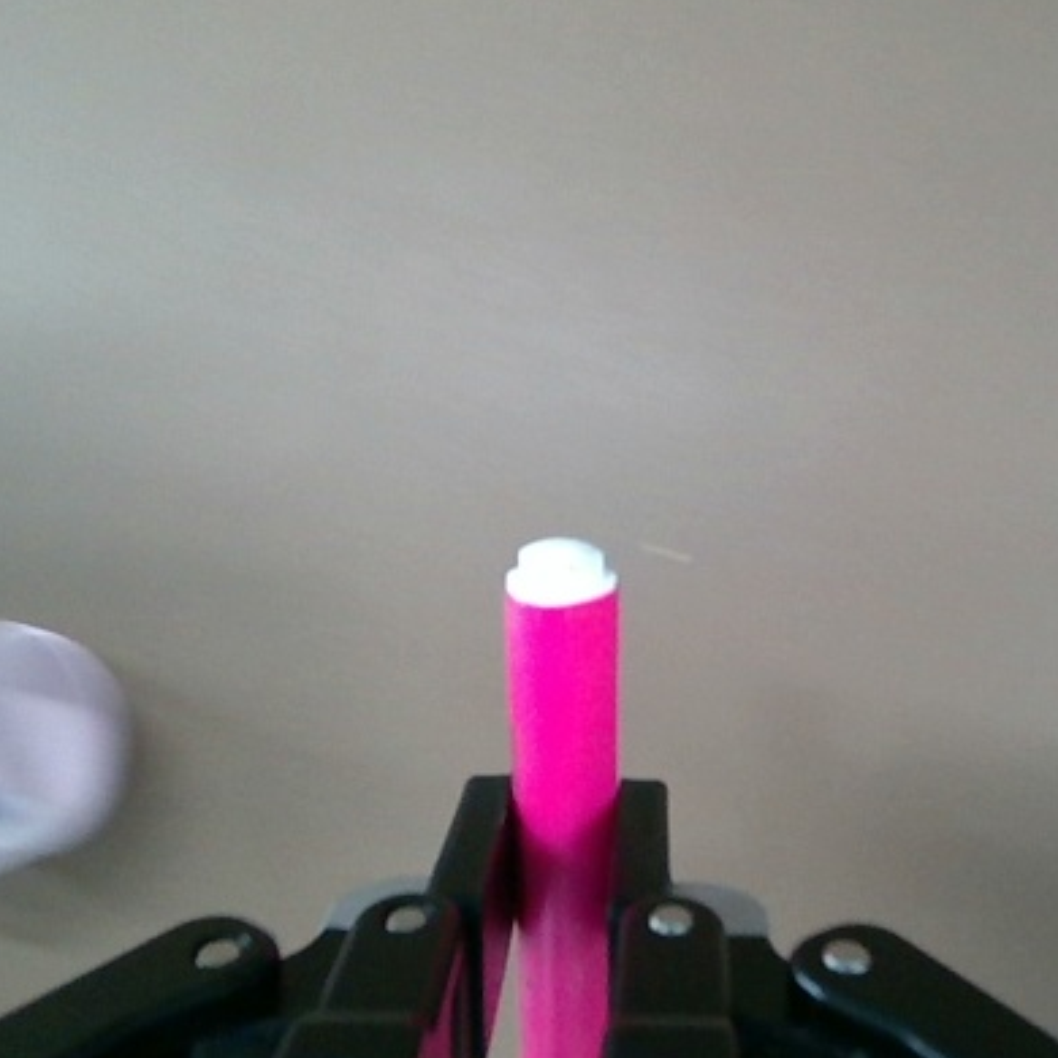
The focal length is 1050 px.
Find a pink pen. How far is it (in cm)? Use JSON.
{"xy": [560, 617], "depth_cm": 13.2}
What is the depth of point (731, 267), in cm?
34.8
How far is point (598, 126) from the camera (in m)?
0.360
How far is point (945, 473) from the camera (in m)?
0.330
